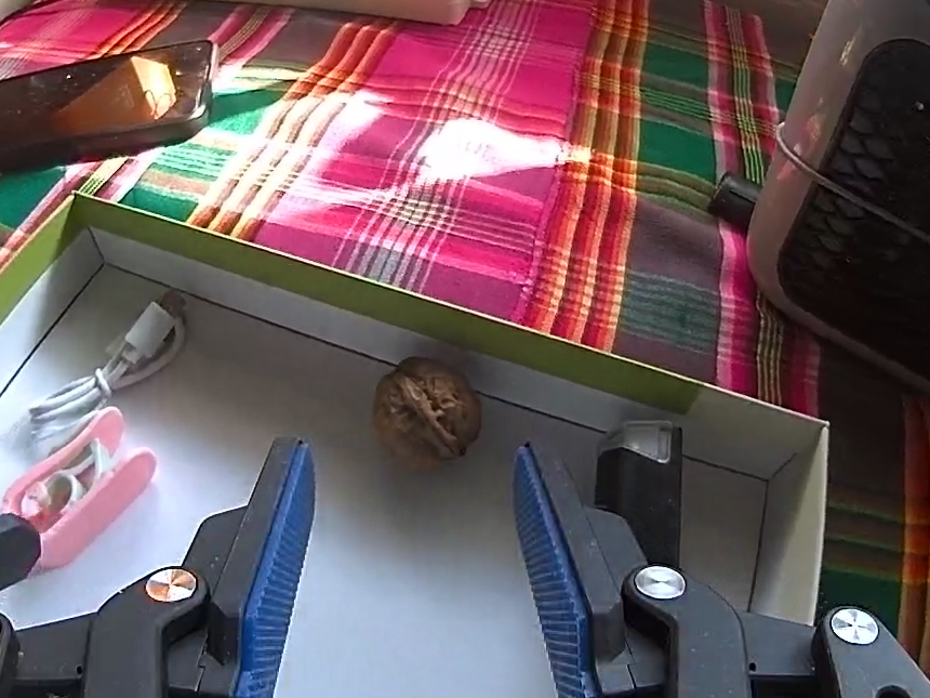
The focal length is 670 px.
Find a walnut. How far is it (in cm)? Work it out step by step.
Pixel: (426, 416)
Endpoints: (395, 368), (454, 457)
Size in pixels = sqrt((454 - 395)**2 + (457 - 368)**2) = 107 px
Real size ~ 2.8 cm
Distance = focal length * real size / size in pixels = 670 * 2.8 / 107 = 17.5 cm
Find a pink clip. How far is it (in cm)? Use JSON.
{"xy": [72, 494], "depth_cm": 15.7}
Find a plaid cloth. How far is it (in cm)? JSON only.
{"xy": [522, 161], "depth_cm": 26.1}
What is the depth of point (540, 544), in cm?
9.8
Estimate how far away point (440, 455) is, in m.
0.164
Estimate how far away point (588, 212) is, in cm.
24.3
